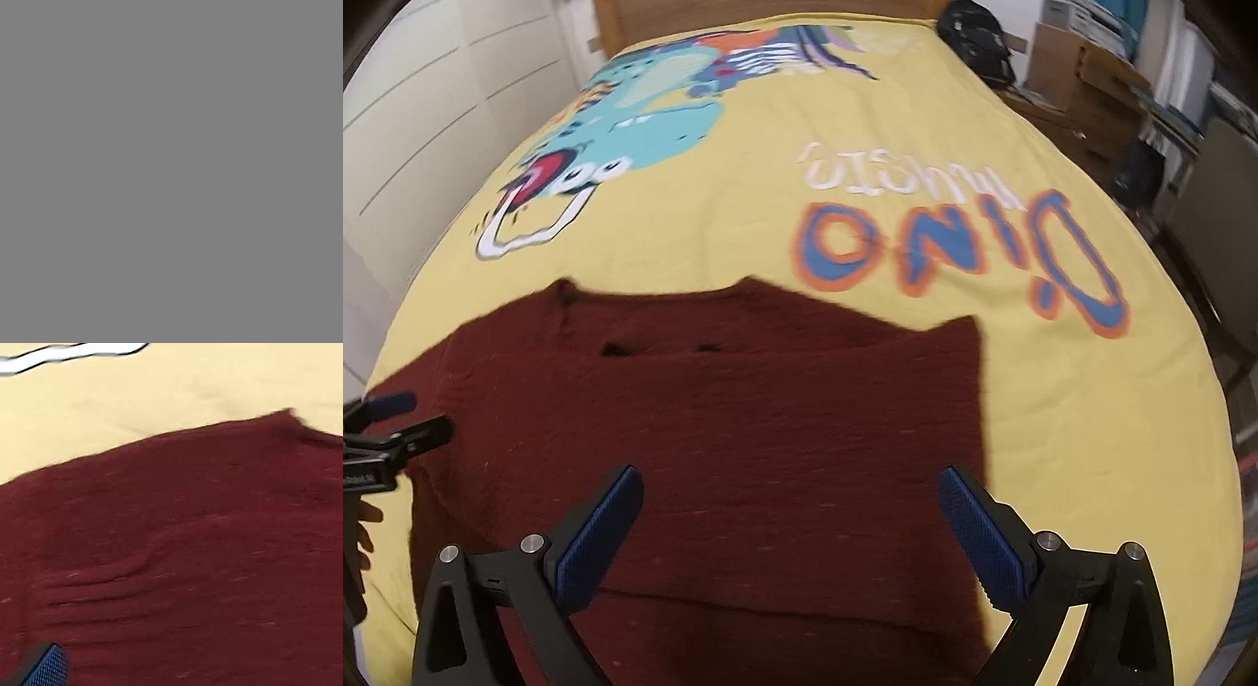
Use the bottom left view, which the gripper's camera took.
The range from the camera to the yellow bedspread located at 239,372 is 271 mm.
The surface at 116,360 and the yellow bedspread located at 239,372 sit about 102 mm from each other.
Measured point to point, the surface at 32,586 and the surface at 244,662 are 112 mm apart.
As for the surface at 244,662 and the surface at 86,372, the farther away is the surface at 86,372.
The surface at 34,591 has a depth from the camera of 168 mm.
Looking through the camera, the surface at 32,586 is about 169 mm away.
